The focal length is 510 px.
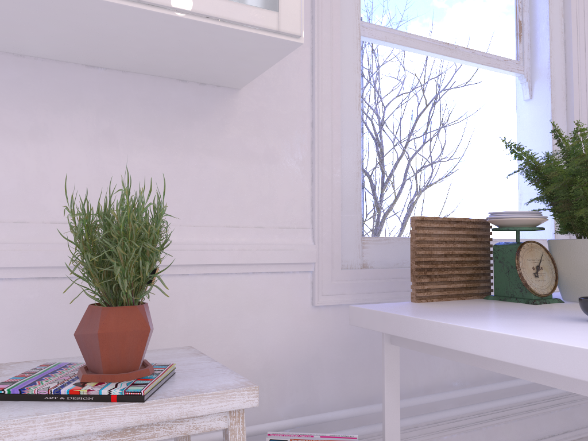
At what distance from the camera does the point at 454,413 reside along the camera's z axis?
1.76 m

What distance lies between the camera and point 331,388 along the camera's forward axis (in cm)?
161

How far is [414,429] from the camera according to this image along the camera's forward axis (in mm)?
1751

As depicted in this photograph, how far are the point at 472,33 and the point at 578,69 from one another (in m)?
0.53

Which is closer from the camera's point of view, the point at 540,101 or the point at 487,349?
the point at 487,349

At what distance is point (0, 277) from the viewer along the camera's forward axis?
1.19 m

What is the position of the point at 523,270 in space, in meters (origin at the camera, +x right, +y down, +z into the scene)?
(0.62, 0.14, 1.37)

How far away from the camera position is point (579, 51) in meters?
2.29

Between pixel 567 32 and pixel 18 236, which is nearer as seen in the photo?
pixel 18 236

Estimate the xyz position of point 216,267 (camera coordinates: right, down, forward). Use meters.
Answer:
(-0.22, 0.13, 1.43)

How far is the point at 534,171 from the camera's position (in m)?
1.45

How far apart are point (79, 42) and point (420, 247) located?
39.2 inches

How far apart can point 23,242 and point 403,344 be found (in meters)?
0.96

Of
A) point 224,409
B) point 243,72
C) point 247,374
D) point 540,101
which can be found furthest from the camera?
point 540,101

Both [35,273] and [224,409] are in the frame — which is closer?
[224,409]

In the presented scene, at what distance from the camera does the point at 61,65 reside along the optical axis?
1.28 meters

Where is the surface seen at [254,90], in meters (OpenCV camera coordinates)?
(-0.12, -0.39, 1.53)

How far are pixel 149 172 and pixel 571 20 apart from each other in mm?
2019

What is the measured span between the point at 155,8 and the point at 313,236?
82 centimetres

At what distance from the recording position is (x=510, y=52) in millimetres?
2298

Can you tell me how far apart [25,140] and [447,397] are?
151 centimetres

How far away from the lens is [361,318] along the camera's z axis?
1.27 m

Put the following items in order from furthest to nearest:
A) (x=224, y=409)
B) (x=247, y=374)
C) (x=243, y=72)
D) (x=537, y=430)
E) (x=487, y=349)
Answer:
(x=537, y=430)
(x=247, y=374)
(x=243, y=72)
(x=487, y=349)
(x=224, y=409)
